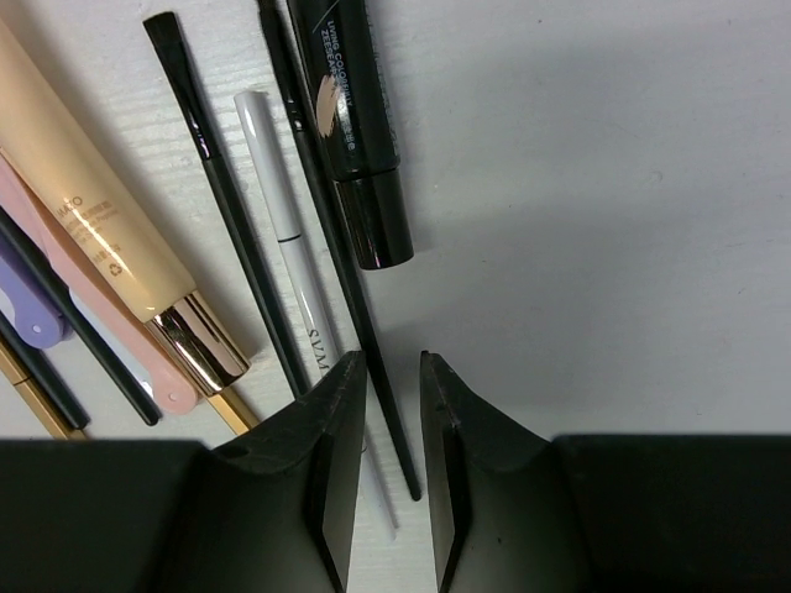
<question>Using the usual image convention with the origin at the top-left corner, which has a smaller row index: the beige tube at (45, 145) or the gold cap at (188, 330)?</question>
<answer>The beige tube</answer>
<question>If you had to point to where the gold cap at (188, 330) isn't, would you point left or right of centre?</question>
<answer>Right</answer>
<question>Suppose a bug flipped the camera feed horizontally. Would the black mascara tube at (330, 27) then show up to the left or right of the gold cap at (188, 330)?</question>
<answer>Left</answer>
